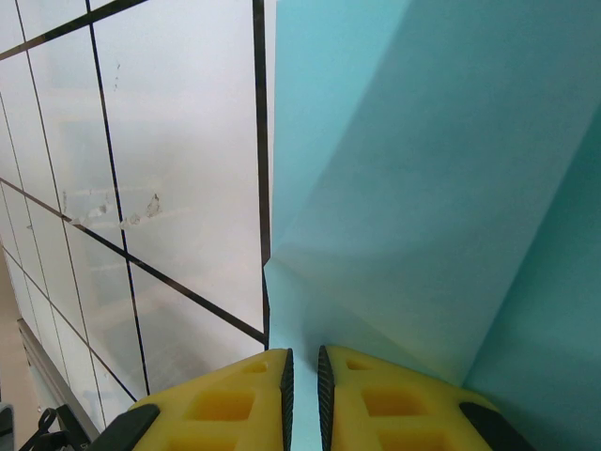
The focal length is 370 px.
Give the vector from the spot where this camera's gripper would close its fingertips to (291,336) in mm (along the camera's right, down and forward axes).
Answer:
(-4, -5, 9)

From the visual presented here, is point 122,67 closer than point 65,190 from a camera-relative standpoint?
Yes

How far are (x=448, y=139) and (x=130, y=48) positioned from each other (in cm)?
11.6

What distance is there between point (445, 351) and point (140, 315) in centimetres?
15.5

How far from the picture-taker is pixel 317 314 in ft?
0.305

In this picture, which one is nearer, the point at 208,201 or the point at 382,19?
the point at 382,19

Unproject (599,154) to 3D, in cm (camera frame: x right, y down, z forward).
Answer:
(3.9, -1.0, 4.8)

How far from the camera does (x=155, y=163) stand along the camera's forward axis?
0.438 ft

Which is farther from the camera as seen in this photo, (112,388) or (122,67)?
(112,388)

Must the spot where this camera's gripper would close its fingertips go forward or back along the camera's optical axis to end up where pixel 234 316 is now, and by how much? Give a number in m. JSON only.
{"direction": "forward", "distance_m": 0.027}

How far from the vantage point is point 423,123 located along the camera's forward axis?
6.4 centimetres

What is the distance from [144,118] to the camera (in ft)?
0.433

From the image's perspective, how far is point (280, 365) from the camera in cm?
7.8

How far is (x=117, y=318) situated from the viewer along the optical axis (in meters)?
0.208

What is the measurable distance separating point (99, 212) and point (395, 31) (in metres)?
0.174

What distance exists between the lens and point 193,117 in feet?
0.362

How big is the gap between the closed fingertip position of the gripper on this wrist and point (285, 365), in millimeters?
15

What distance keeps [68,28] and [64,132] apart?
0.187 ft

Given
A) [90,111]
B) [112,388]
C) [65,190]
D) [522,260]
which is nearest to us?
[522,260]

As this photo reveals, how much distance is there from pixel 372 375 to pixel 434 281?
0.022 meters

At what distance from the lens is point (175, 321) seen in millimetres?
154

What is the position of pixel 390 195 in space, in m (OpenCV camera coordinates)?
(0.017, -0.006, 0.071)

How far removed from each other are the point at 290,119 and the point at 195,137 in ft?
0.134

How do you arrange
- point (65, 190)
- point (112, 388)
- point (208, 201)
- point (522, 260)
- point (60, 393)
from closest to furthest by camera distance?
point (522, 260)
point (208, 201)
point (65, 190)
point (112, 388)
point (60, 393)

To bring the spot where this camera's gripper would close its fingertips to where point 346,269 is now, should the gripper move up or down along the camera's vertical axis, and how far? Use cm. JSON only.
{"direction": "up", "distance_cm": 2.6}

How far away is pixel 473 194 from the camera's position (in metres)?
0.061

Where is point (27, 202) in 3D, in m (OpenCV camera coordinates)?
(-0.225, -0.022, 0.303)
